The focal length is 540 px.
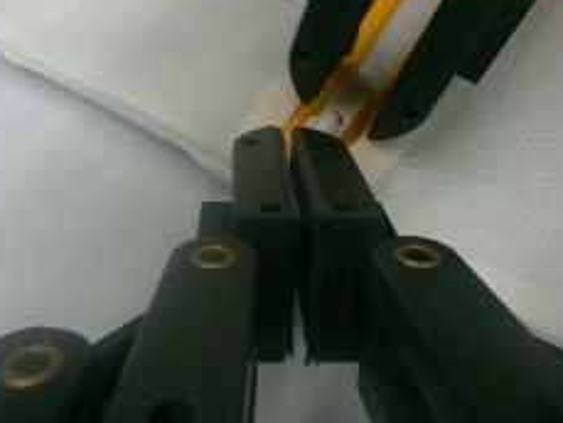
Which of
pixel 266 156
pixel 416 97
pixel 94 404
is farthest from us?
pixel 416 97

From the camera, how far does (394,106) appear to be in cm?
10.6

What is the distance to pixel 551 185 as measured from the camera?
0.390ft

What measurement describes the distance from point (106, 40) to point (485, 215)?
100 millimetres

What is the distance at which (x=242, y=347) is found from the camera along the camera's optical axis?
4.6 centimetres

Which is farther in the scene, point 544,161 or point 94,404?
point 544,161

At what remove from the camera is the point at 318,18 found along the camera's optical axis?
0.100m

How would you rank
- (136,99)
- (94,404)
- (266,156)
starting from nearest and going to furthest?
(94,404) < (266,156) < (136,99)

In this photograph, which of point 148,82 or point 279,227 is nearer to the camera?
point 279,227

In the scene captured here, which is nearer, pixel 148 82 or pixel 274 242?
pixel 274 242

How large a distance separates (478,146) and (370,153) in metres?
0.025

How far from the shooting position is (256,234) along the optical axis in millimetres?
62

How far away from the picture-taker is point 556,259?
4.38 inches

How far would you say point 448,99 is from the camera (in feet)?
0.421

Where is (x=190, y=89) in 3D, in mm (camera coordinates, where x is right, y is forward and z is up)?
(-22, 128, 30)

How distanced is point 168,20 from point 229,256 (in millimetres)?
101

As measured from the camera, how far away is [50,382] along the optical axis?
46mm

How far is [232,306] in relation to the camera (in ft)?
0.165

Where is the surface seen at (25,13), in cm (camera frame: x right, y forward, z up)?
(-6.8, 13.5, 5.2)

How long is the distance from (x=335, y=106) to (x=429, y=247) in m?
0.067

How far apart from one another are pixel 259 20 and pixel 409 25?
0.125 feet

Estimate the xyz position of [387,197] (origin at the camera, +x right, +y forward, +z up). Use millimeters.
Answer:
(23, 116, 3)

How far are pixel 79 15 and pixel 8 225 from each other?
60 millimetres
